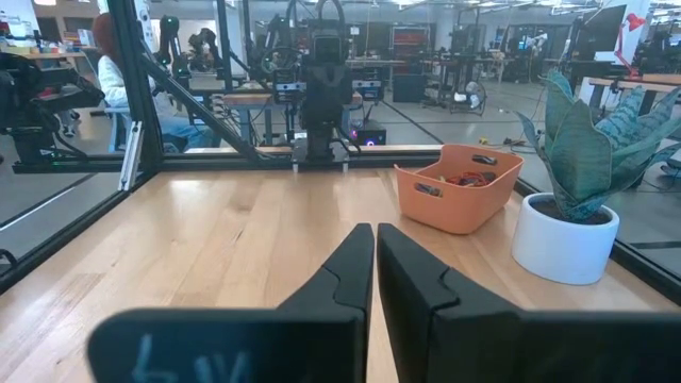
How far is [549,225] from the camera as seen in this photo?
37.2 centimetres

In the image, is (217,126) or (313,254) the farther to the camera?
(217,126)

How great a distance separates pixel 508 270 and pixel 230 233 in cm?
36.7

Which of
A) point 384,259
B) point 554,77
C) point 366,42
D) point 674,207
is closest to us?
point 384,259

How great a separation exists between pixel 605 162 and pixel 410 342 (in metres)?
0.327

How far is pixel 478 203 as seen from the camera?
45.9 cm

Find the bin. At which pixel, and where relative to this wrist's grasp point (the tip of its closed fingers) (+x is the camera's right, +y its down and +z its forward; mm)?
[458,202], offset (150, -2, 355)

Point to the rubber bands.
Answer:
[465, 180]

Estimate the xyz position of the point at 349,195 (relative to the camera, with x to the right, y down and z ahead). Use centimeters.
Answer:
(2.0, 0.9, 62.4)

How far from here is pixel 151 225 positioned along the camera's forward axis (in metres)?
0.514

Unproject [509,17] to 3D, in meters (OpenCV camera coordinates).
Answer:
(1.980, -2.005, 3.979)

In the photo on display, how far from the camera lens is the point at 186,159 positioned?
77.3 cm

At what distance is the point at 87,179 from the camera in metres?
0.709

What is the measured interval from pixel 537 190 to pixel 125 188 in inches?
29.38

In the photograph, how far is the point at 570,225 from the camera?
359 millimetres

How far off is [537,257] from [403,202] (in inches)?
7.54

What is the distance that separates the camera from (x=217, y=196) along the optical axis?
0.621 metres

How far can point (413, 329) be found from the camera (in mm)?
74
